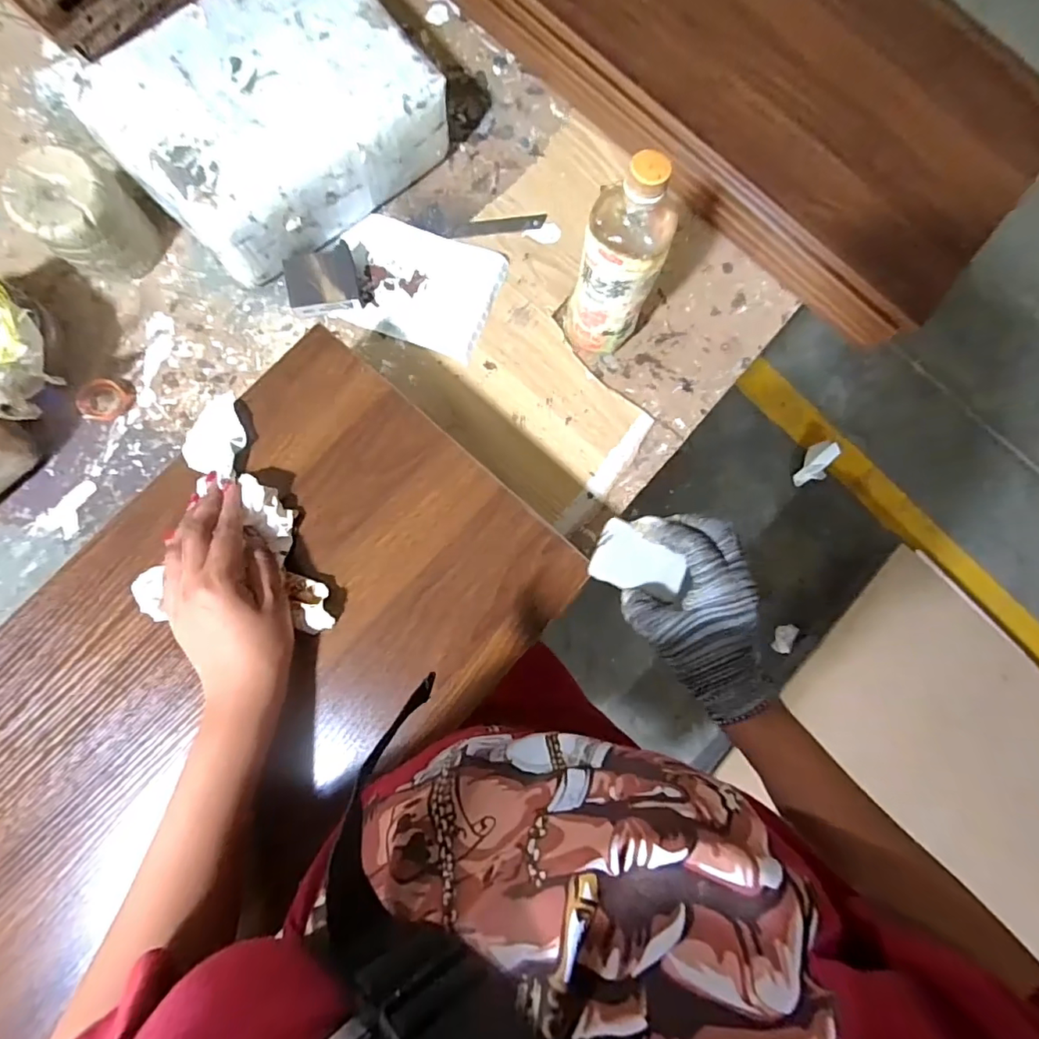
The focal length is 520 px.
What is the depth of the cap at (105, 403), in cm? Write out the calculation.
Edge pixels: (75, 400), (134, 400)
True size ≈ 5.9 cm
Size in the image = 134 − 75 = 59 px
Depth = focal length × true size / size in the image = 520 × 5.9 / 59 = 52.0 cm
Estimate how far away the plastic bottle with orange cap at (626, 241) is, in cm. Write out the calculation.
Edge pixels: (657, 151), (586, 360)
True size ≈ 19.4 cm
Size in the image = √((657 − 586)² + (360 − 151)²) = 221 px
Depth = focal length × true size / size in the image = 520 × 19.4 / 221 = 45.6 cm
